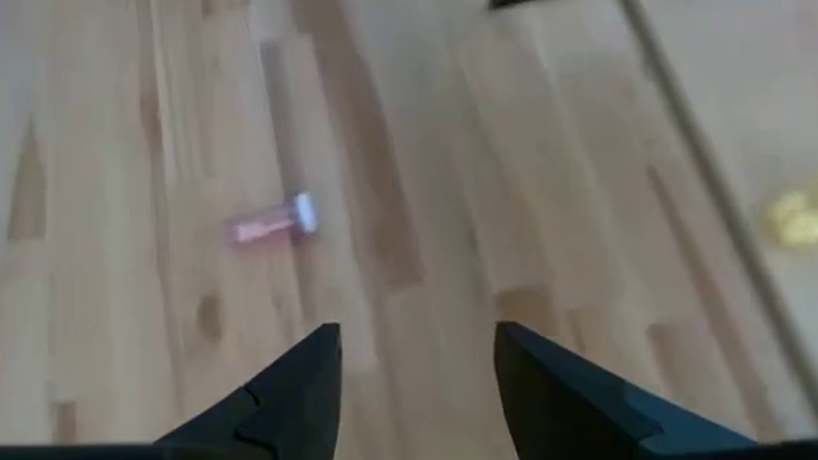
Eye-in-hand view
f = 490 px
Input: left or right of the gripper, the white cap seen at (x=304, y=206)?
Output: Left
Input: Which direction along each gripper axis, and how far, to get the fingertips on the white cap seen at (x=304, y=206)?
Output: 0.063 m to the left, 0.030 m down, 0.236 m forward
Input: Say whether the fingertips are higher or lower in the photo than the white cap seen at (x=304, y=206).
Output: Lower
